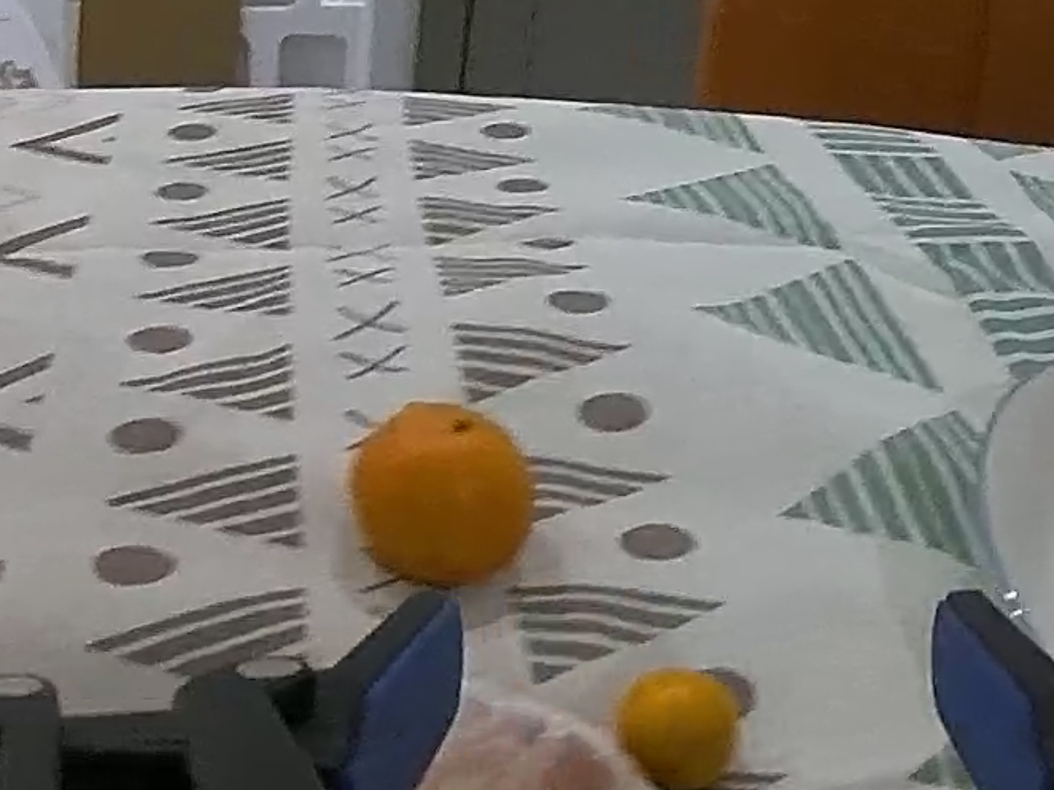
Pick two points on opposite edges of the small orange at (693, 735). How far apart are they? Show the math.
Real span ≈ 2.5 cm
Opposite edges: (613, 725), (740, 742)
Span in the image = sqrt((740 - 613)^2 + (742 - 725)^2) = 128 px
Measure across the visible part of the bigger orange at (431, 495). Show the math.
Real span ≈ 4.3 cm
Opposite edges: (348, 495), (536, 495)
Span in the image = 536 - 348 = 188 px
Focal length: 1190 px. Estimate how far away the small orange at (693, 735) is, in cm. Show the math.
Depth = focal length * real span / span in the image = 1190 * 2.5 / 128 = 23.2 cm
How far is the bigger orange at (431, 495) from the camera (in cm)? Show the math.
Depth = focal length * real span / span in the image = 1190 * 4.3 / 188 = 27.2 cm
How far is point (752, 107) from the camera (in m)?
0.692
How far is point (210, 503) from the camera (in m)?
0.266
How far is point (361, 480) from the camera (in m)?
0.258
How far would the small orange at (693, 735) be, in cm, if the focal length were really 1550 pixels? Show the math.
Depth = focal length * real span / span in the image = 1550 * 2.5 / 128 = 30.3 cm
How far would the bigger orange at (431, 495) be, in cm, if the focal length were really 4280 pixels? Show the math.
Depth = focal length * real span / span in the image = 4280 * 4.3 / 188 = 97.9 cm
